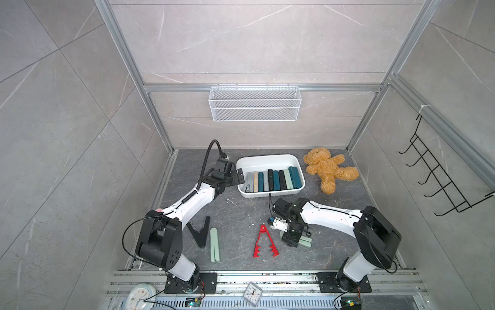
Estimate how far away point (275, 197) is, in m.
1.003
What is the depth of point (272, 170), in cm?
108.3
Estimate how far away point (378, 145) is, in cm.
101.9
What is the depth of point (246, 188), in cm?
101.6
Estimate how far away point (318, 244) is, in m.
0.852
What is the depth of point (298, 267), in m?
0.792
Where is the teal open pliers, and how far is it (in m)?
(275, 173), 1.067 m
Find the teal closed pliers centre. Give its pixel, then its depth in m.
(260, 186), 1.008 m
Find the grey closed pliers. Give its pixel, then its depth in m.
(266, 175), 1.050 m
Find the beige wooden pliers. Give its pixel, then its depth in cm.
(256, 173), 105.9 cm
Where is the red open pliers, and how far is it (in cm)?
(263, 229), 87.3 cm
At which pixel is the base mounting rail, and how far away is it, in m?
(263, 290), 0.742 m
